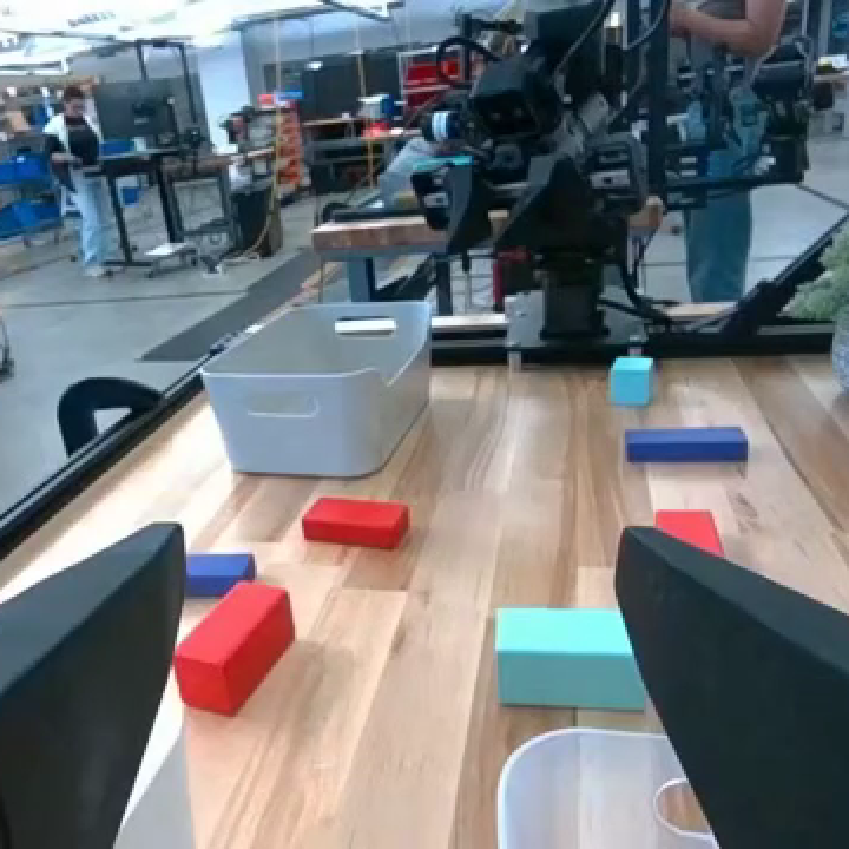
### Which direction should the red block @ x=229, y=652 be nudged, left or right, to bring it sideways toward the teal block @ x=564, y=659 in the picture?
right

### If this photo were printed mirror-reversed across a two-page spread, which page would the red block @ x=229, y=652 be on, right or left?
right

